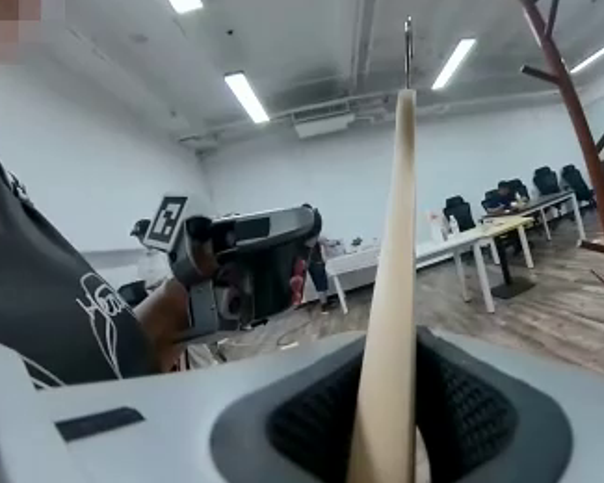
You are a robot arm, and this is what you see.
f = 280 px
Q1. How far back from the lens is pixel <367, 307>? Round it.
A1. About 3.7 meters

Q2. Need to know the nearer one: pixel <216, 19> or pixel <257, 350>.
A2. Pixel <216, 19>

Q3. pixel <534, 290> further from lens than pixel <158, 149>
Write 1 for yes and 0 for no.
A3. 0

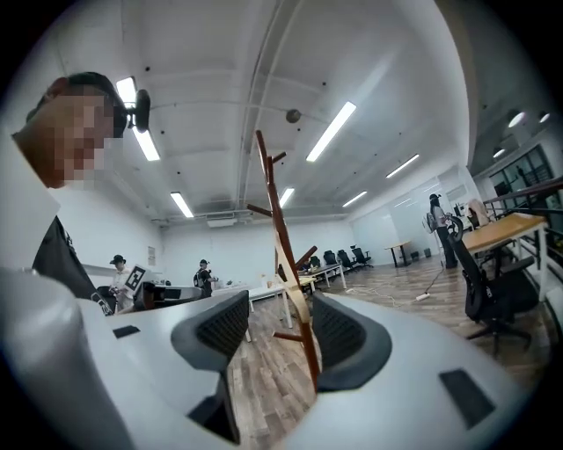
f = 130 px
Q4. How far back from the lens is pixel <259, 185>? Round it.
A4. About 3.9 meters

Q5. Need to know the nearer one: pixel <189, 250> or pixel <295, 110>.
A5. Pixel <295, 110>

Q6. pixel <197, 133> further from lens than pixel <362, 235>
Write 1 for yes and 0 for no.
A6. 0

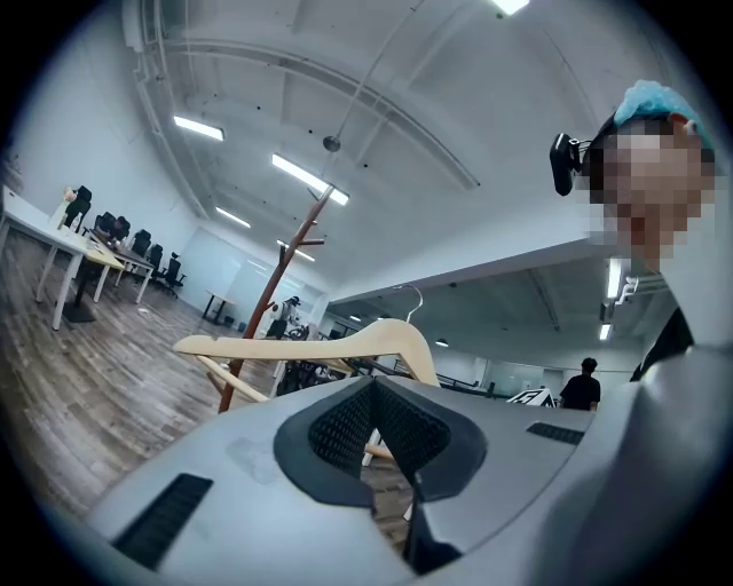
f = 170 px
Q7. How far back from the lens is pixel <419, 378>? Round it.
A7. About 0.2 meters

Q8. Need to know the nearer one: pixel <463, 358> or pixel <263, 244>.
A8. Pixel <263, 244>

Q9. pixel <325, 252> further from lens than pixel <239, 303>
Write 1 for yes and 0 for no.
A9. 1

